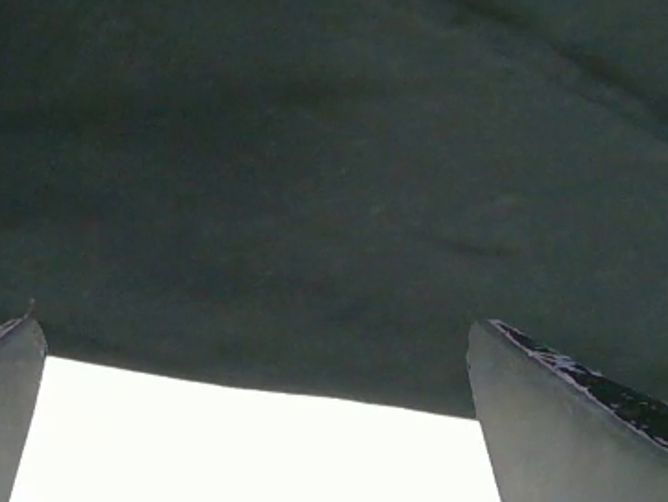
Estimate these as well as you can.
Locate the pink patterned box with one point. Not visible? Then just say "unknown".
unknown
find the forward offset of the black cloth located at (312, 109) from the fingertips along the approach axis
Give it in m. A rough figure will do. Reply in plain English. Not visible? Then just say "unknown".
Along the tool axis, the black cloth located at (312, 109) sits beyond the tool tip by 0.08m.
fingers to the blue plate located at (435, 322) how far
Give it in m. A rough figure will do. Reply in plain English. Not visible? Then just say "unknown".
unknown
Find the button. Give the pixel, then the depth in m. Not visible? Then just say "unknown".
unknown
